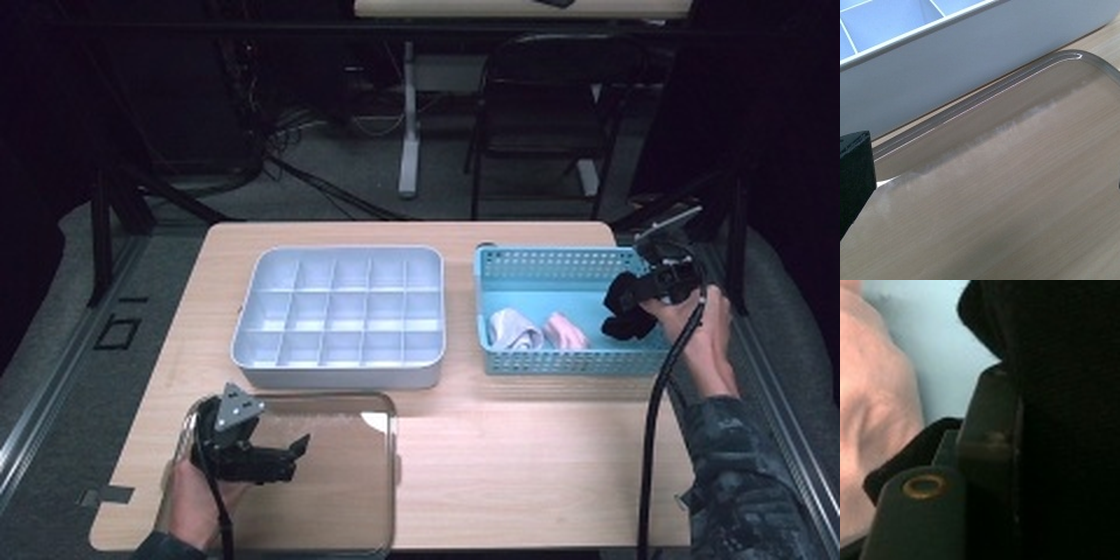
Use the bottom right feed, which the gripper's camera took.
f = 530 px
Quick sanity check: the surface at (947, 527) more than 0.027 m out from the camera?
yes
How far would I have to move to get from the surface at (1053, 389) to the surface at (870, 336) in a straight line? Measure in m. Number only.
0.108
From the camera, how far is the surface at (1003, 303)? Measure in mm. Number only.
89
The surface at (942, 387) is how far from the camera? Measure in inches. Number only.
8.1
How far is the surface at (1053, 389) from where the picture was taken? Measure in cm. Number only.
8.4
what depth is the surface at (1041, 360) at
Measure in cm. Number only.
8.5
